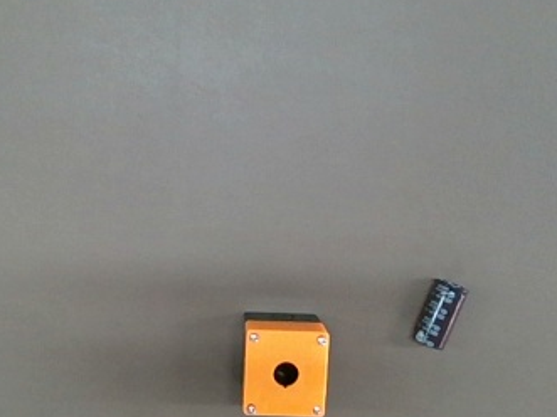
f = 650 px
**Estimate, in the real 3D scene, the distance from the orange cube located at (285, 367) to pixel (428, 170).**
~22.7 centimeters

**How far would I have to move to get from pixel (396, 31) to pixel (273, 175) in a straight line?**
~17.3 centimeters

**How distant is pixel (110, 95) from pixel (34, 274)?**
~18.6 centimeters

